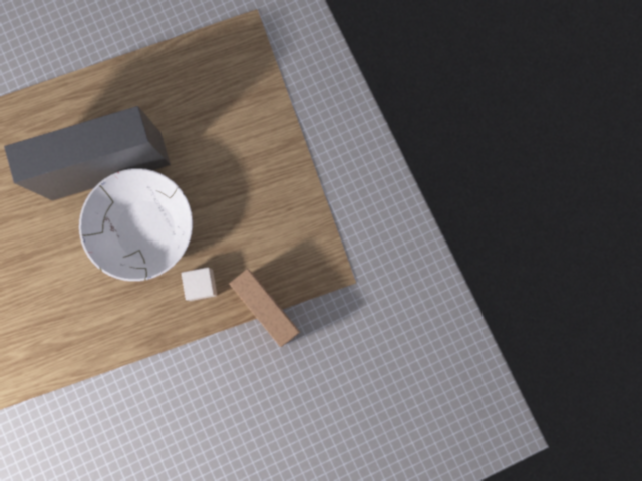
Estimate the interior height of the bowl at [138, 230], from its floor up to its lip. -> Roughly 0.056 meters.
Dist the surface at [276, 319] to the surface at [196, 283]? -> Roughly 0.123 meters.
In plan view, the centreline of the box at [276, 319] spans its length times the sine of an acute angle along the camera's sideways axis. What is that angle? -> Roughly 37 degrees.
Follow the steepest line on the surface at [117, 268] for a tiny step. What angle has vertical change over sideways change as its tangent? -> Roughly 62 degrees.
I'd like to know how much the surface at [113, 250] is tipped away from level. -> Roughly 50 degrees.
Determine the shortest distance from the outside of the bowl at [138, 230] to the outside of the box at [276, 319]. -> Roughly 0.073 meters.
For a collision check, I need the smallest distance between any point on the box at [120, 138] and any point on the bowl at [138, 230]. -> Roughly 0.005 meters.
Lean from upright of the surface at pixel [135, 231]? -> Roughly 90 degrees.
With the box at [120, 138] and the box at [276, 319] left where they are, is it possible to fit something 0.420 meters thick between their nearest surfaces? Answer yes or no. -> No.
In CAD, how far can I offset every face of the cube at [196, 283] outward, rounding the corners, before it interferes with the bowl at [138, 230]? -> Roughly 0.016 meters.
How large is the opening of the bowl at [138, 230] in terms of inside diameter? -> Roughly 0.145 meters.
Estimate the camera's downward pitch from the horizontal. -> Roughly 84 degrees.
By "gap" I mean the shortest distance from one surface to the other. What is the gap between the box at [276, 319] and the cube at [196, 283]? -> Roughly 0.026 meters.
